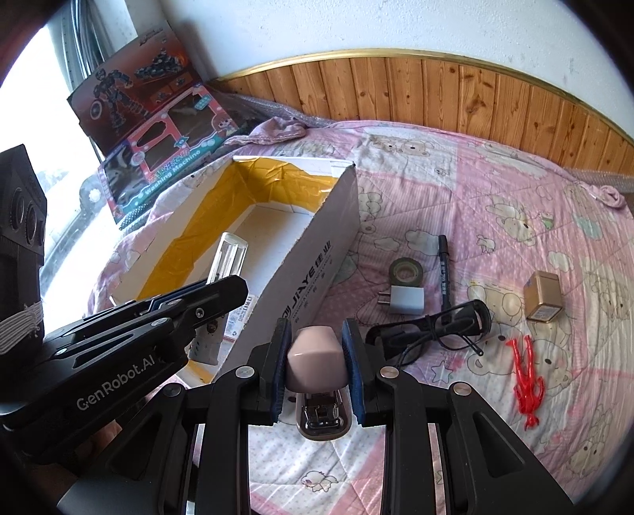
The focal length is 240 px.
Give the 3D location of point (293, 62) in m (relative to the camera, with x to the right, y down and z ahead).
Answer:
(-0.058, -0.568, 0.522)

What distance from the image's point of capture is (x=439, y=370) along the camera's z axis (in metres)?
0.23

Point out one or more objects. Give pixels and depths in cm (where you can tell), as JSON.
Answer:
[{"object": "small brown box", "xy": [543, 295]}, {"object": "tube", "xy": [230, 258], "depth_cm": 15.1}, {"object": "pink stapler", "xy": [317, 368], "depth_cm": 8.7}, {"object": "glasses", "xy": [436, 325]}]

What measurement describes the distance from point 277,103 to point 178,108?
33.8 centimetres

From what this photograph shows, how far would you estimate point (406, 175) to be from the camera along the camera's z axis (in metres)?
0.44

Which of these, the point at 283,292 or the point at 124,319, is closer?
the point at 124,319

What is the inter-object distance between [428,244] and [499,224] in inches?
5.96

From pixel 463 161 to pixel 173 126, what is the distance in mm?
834

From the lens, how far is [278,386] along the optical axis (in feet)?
0.26

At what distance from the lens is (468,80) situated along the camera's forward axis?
358 mm

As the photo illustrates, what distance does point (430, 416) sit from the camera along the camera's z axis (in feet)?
0.20

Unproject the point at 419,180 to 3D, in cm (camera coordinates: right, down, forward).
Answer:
(20.5, -16.0, 42.6)

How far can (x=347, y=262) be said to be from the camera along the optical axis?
0.35m

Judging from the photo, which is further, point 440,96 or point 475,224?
point 440,96

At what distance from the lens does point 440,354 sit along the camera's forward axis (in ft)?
0.78

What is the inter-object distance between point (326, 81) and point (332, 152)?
0.24 m

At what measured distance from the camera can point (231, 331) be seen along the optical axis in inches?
11.89

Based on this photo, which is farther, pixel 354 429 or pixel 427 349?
pixel 427 349
